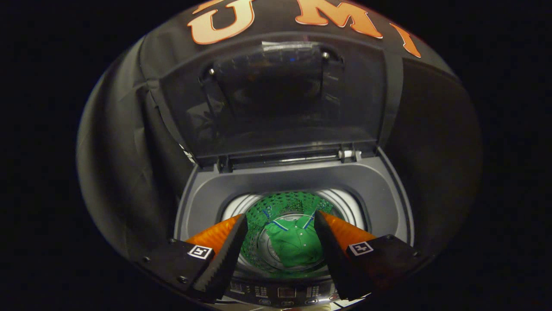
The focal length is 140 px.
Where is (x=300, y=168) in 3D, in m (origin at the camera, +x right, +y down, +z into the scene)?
(0.033, 0.019, 0.225)

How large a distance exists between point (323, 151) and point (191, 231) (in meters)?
0.27

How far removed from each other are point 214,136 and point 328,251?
25.2 cm

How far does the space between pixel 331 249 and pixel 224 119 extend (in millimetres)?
240

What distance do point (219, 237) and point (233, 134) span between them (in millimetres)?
183

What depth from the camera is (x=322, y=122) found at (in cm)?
20.9

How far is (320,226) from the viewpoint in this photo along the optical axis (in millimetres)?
126

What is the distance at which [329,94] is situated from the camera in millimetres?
180

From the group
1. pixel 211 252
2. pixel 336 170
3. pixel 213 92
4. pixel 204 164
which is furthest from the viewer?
pixel 204 164

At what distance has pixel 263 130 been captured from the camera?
22.0 cm

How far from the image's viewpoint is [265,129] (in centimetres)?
21.9

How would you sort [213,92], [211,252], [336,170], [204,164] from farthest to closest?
[204,164]
[336,170]
[213,92]
[211,252]

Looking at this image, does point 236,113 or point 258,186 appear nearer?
point 236,113

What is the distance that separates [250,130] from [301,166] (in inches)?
4.26

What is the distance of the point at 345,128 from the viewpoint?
21.2cm

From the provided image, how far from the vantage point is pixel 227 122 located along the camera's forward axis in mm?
211

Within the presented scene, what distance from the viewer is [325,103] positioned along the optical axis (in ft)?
0.62

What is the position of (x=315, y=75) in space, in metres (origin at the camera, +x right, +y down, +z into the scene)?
(0.053, -0.136, 0.162)

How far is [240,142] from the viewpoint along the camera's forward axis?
234mm

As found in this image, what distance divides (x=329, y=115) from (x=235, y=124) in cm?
15.3

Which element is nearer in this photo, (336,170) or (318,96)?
(318,96)

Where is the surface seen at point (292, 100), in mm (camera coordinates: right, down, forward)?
(19, -97, 189)

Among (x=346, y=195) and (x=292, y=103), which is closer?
(x=292, y=103)
